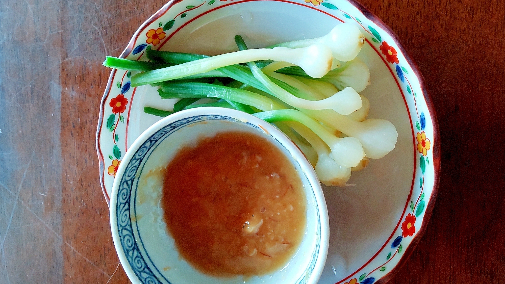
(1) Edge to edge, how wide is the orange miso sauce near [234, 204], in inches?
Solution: about 2.7 inches
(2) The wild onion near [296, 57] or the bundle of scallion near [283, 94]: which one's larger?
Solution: the bundle of scallion
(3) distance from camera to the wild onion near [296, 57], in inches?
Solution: about 8.5 inches
